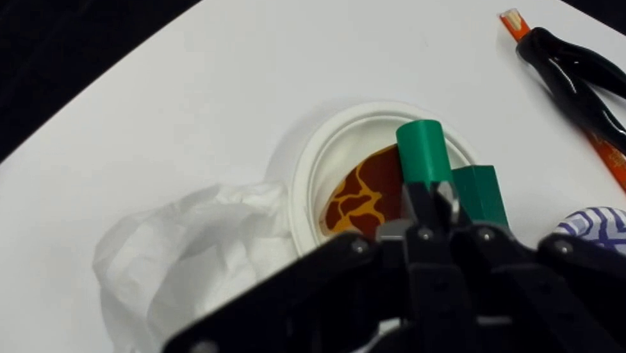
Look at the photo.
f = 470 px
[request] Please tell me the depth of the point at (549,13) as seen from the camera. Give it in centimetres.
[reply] 44.0 cm.
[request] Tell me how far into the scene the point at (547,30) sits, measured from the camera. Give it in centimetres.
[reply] 43.1 cm.
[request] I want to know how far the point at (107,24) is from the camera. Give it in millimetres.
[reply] 1126 mm.
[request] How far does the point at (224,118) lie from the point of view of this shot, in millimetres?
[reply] 287 mm.
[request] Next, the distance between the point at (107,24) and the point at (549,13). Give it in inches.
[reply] 39.7 in.
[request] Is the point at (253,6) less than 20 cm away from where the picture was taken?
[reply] Nope.
